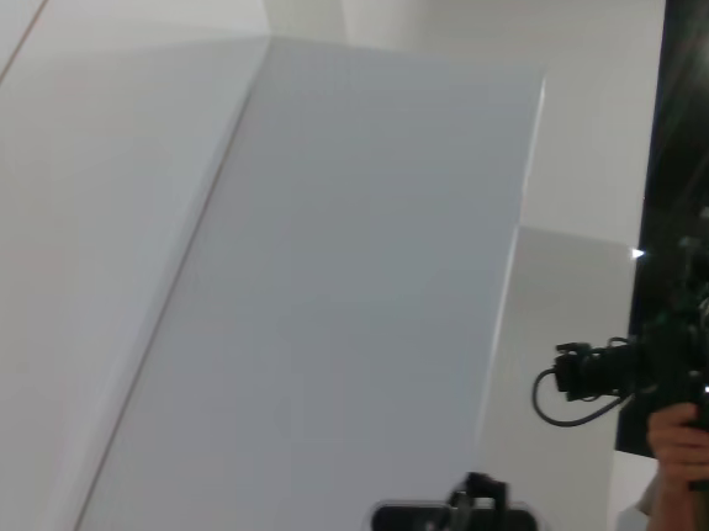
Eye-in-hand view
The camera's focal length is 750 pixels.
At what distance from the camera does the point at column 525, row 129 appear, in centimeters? It's about 95.5 cm away.
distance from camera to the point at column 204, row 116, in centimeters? Around 89.9 cm.
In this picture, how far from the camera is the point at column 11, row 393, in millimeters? 628 mm or so.
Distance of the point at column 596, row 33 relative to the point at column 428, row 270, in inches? Just about 70.6 in.
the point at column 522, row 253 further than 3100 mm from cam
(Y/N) N
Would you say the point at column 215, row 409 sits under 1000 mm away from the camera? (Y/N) Y
